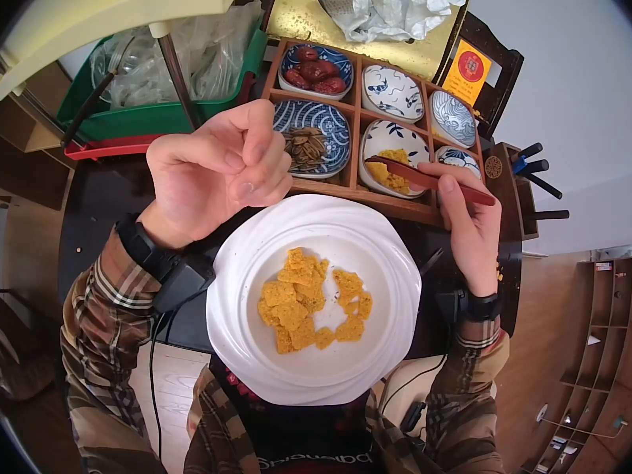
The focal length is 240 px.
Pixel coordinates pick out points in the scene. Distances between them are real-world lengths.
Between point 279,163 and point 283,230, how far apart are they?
0.073 metres

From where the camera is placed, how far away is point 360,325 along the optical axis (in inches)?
10.13

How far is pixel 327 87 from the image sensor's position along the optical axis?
9.50 inches

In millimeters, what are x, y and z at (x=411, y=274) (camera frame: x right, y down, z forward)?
(102, 41, 245)

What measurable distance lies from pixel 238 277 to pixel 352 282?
121mm

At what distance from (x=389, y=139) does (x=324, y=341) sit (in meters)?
0.255

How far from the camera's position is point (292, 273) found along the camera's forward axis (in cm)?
23.2

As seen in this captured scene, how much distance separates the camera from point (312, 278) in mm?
238

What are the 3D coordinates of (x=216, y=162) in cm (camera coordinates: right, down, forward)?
(-6.2, -4.6, 13.8)

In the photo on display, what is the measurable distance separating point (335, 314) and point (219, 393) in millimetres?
290

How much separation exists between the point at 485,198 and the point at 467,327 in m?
0.165

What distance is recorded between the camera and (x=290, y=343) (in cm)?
23.3

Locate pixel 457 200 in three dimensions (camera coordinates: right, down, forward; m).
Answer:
(0.132, -0.034, 0.197)

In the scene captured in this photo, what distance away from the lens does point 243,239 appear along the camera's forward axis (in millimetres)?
213

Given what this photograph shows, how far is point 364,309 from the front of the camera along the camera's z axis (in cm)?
26.0

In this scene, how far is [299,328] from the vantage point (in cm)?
23.7

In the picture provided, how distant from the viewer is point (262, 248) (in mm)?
216
